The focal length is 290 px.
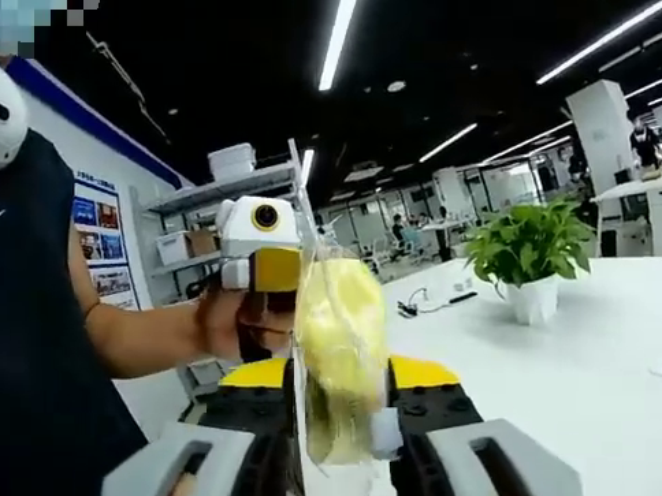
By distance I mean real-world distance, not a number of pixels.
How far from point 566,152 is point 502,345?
5.454 m

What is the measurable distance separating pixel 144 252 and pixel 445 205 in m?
4.801

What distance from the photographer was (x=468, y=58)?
8.168ft

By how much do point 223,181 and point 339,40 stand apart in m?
1.461

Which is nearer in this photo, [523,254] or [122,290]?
[523,254]

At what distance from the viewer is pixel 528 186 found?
4.381 m

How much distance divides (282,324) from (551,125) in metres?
6.099

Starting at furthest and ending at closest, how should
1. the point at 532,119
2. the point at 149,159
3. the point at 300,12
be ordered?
1. the point at 532,119
2. the point at 149,159
3. the point at 300,12

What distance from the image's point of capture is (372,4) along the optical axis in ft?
5.388

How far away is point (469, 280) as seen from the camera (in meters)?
1.141

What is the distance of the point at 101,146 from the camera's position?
5.234 feet

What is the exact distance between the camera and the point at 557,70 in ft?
7.861

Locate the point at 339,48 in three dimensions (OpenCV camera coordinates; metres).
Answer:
(0.060, -1.617, 1.931)

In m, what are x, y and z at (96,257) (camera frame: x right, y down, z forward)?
(-1.515, 0.086, 1.403)

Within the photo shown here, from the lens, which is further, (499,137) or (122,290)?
(499,137)

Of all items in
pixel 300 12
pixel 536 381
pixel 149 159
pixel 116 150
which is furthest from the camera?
pixel 149 159

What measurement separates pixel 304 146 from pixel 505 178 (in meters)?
3.717

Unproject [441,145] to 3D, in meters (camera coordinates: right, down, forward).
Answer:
(2.082, -1.932, 4.925)

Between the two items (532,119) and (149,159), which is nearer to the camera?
(149,159)

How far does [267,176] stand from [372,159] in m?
3.179

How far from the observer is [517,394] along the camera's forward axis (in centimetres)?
39.4

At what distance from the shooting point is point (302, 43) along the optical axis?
6.519 feet

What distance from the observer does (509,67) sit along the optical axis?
8.777 feet
